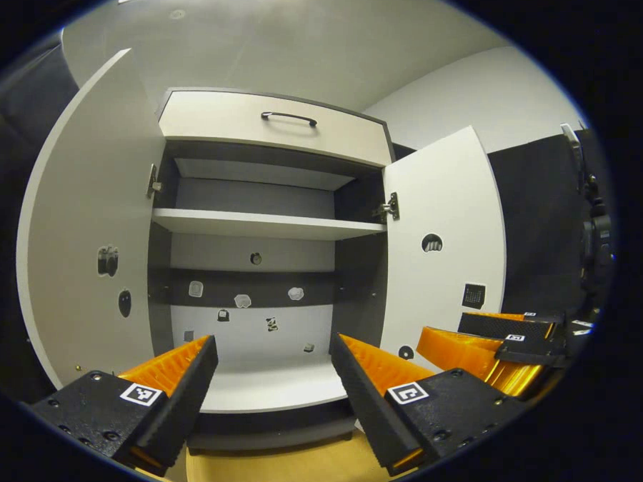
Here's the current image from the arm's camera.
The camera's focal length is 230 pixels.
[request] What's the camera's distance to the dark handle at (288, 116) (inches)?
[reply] Looks like 14.2 in.
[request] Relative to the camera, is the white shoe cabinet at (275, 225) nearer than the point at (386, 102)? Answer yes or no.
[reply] yes
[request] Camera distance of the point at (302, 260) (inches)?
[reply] The camera is 25.6 in from the point at (302, 260).
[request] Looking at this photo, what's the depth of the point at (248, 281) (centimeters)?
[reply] I'd estimate 58.0 cm.
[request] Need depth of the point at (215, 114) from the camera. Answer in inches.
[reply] The point at (215, 114) sits about 12.1 in away.
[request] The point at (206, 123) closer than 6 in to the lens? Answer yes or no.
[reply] no
